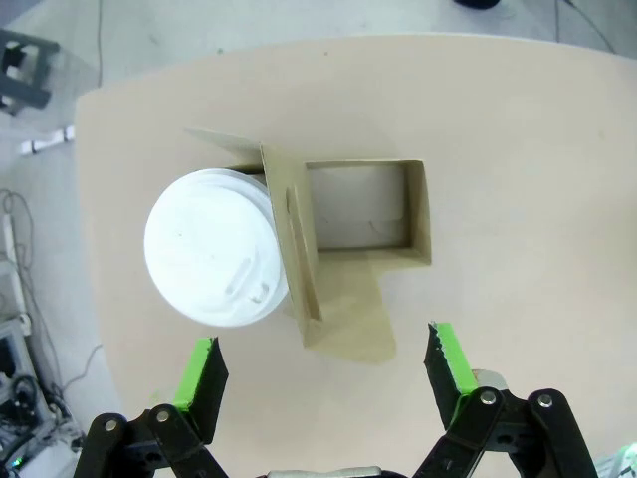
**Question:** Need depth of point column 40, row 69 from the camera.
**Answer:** 116.8 cm

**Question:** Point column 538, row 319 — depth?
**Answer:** 35.8 cm

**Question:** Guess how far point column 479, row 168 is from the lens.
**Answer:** 34.2 cm

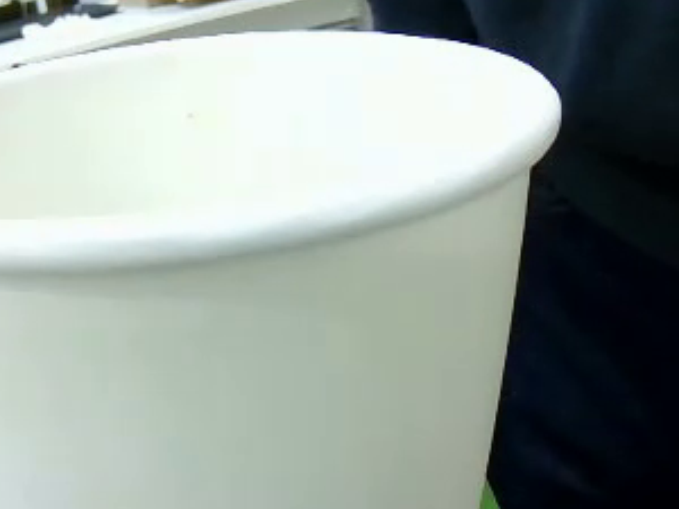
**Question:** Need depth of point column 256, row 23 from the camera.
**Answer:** 156.0 cm

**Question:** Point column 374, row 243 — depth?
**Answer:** 6.8 cm

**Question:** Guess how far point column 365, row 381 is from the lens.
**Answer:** 7.4 cm

